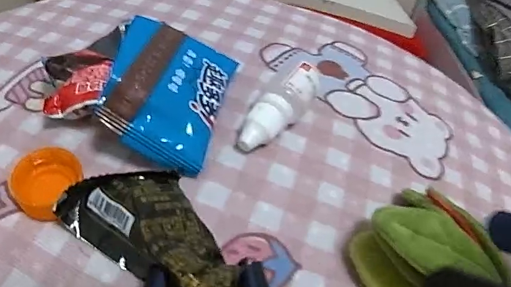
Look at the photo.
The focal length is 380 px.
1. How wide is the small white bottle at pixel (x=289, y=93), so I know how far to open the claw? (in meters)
Around 0.021m across.
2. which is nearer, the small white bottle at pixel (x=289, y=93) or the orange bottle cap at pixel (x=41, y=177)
The orange bottle cap is closer to the camera.
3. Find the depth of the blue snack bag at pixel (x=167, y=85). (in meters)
0.161m.
